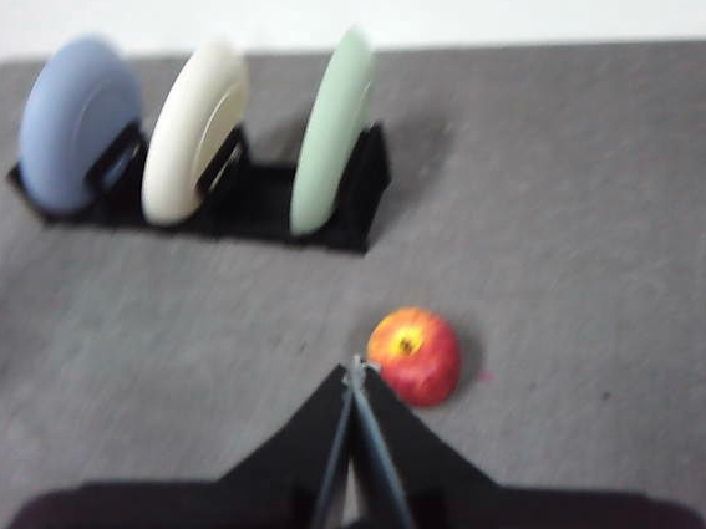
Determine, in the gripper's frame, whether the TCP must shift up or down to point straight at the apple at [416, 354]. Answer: Move down.
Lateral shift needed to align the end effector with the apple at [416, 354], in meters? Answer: From here, 0.042 m right.
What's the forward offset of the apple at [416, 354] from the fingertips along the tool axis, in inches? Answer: Roughly 9.4 in ahead of the tips.
